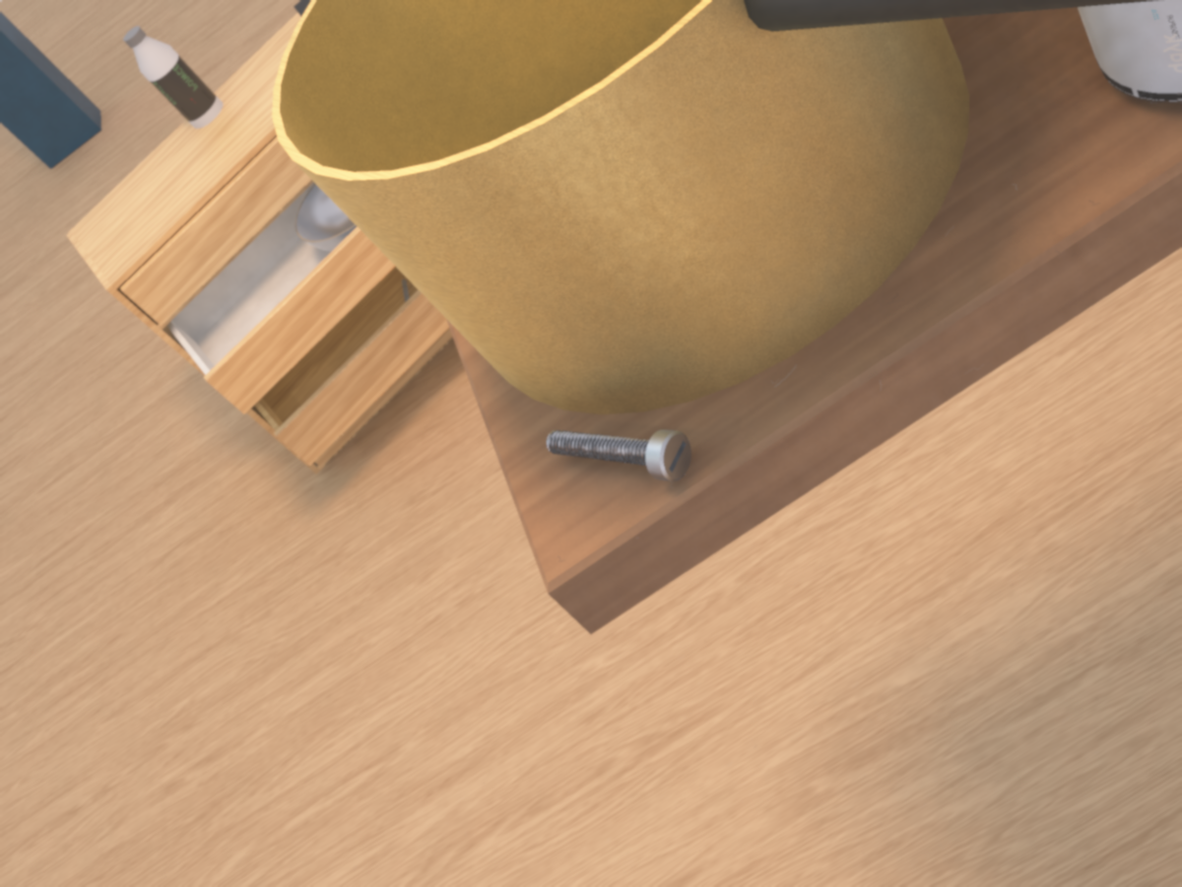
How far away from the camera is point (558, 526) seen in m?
0.440

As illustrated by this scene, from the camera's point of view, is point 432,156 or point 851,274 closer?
point 851,274

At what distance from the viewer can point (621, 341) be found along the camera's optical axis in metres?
0.422

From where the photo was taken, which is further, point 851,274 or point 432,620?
point 432,620

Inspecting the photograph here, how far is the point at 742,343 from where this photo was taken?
0.424 metres

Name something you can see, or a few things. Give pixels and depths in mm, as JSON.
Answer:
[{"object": "bolt", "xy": [653, 454], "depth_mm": 416}]

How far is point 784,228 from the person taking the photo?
1.311 ft

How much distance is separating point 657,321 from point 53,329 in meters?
2.868

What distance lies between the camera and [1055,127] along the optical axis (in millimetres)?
429

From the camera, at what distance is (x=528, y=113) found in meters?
0.559

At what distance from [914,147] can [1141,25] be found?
0.226 ft

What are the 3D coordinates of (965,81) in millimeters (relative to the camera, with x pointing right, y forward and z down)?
(124, 463, -119)

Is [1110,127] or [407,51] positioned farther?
[407,51]

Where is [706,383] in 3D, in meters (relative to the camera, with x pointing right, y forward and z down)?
(0.036, 0.436, -0.018)

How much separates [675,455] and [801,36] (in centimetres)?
12.4

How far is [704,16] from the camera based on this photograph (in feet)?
1.157

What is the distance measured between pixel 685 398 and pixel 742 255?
0.058m

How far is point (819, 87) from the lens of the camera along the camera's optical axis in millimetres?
382
